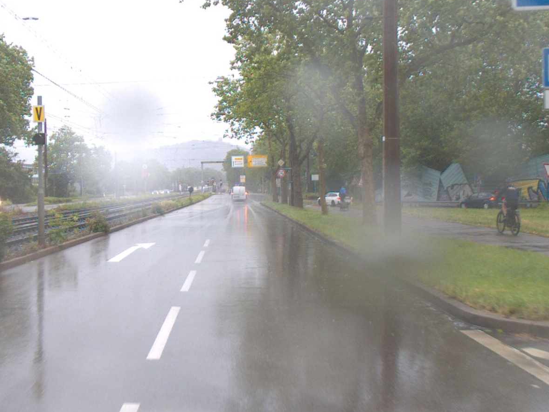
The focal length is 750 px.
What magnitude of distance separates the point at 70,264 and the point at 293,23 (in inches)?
509

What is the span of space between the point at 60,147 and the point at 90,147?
0.74 metres

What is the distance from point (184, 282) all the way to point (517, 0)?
6.82 metres

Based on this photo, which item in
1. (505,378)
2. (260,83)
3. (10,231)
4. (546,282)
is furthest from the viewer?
(260,83)

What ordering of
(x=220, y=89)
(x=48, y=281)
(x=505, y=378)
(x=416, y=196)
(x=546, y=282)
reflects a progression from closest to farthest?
(x=505, y=378) < (x=546, y=282) < (x=48, y=281) < (x=220, y=89) < (x=416, y=196)

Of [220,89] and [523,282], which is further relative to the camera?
[220,89]

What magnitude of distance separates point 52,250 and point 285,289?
43411 mm

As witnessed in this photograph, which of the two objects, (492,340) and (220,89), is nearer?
(492,340)

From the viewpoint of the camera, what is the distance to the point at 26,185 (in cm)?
1814

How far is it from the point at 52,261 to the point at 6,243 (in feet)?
16.8

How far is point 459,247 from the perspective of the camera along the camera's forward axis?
56.8 ft

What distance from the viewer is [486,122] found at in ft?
40.9

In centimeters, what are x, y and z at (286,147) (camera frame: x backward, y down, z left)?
(-6262, -467, -98)

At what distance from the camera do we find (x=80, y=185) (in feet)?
60.8

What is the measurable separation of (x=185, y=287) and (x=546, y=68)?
650cm

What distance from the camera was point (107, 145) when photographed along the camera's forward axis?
732 inches

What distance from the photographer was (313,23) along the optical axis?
86.9 feet

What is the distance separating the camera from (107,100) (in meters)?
18.5

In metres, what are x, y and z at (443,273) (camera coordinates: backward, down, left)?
(-11.89, 0.99, -2.62)

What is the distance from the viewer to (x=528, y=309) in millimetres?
8660

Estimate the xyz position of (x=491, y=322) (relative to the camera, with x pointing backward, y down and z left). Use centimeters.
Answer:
(-883, 127, -248)

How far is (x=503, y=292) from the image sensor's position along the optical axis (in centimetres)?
934

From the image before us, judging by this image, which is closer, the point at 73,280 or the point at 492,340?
the point at 492,340
